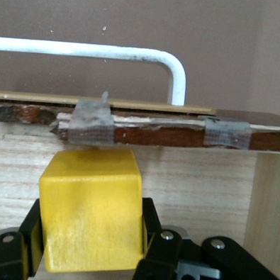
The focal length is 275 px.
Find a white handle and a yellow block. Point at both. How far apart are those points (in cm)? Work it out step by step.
White handle: at (35, 48), depth ≈ 14.7 cm
Yellow block: at (90, 208), depth ≈ 13.7 cm
Difference across the image ≈ 8.7 cm
Depth difference = 14.7 − 13.7 = 1.0 cm
Total distance = √(difference across the image² + depth difference²) = √(8.7² + 1.0²) = 8.8 cm
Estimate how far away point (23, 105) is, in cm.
13.1
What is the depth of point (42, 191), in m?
0.136
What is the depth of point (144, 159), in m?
0.182
